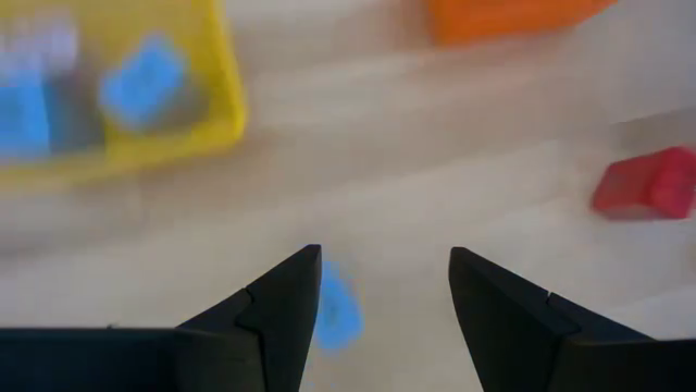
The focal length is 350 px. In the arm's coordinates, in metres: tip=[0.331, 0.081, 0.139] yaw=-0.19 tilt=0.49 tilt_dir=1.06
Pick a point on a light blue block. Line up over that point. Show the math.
Light blue block: at (141, 87)
Where the gripper would land: (332, 250)
Error right in the image ~ -0.113 m
Error up in the image ~ 0.092 m
Image right, in the arm's axes = (cos(yaw), sin(yaw)) = (cos(-0.19), sin(-0.19)) = (0.982, -0.189)
Image up, in the arm's axes = (-sin(yaw), cos(yaw)) = (0.189, 0.982)
Move = error right * image right + error up * image up = -0.113 * (0.982, -0.189) + 0.092 * (0.189, 0.982) = (-0.094, 0.112) m
New position = tip + move = (0.331, 0.081) + (-0.094, 0.112) = (0.237, 0.193) m
Distance to move = sqrt((-0.094)**2 + 0.112**2) = 0.146 m
Lined up before the move (within 0.02 m)? 0.146 >= 0.02, so no
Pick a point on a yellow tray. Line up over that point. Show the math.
Yellow tray: at (116, 22)
Where the gripper would land: (332, 250)
Error right in the image ~ -0.154 m
Error up in the image ~ 0.161 m
Image right, in the arm's axes = (cos(yaw), sin(yaw)) = (cos(-0.19), sin(-0.19)) = (0.982, -0.189)
Image up, in the arm's axes = (-sin(yaw), cos(yaw)) = (0.189, 0.982)
Move = error right * image right + error up * image up = -0.154 * (0.982, -0.189) + 0.161 * (0.189, 0.982) = (-0.121, 0.187) m
New position = tip + move = (0.331, 0.081) + (-0.121, 0.187) = (0.210, 0.268) m
Distance to move = sqrt((-0.121)**2 + 0.187**2) = 0.223 m
Lined up before the move (within 0.02 m)? 0.223 >= 0.02, so no
